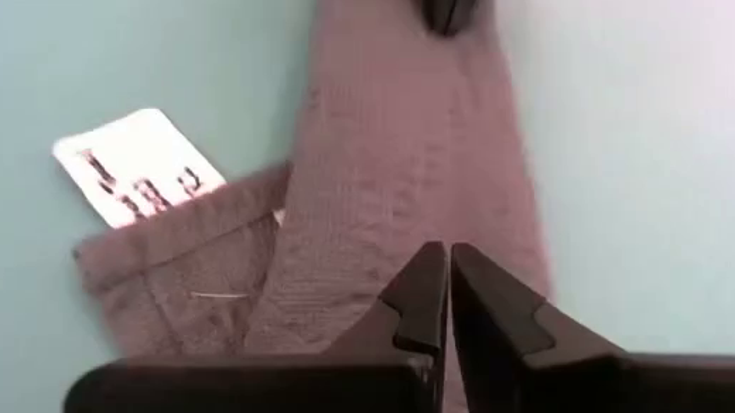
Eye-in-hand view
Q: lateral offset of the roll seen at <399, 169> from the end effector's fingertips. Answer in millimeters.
12 millimetres left
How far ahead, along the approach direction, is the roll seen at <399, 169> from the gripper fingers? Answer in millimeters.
64 millimetres
